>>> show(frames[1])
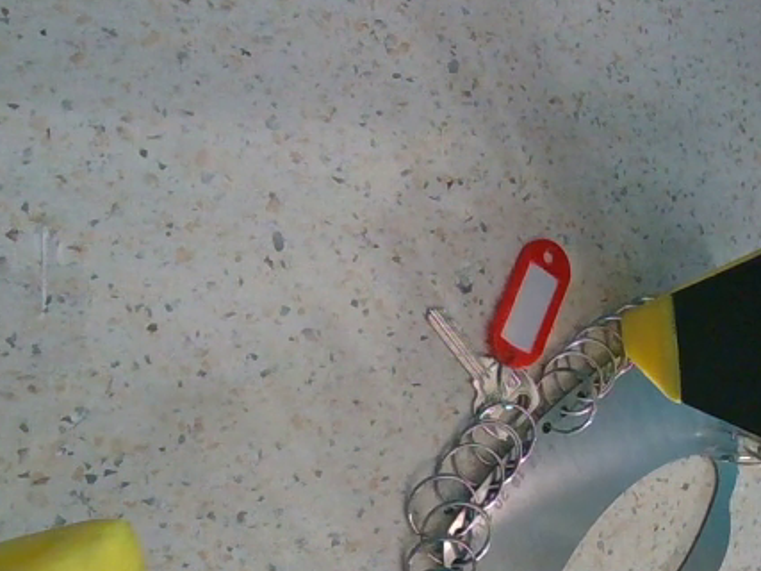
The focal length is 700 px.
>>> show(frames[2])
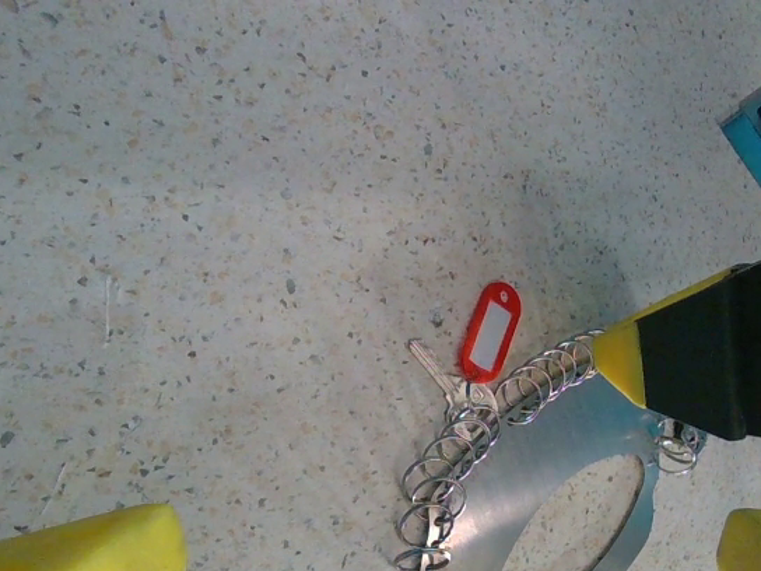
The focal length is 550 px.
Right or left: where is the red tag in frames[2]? right
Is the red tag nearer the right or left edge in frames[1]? right
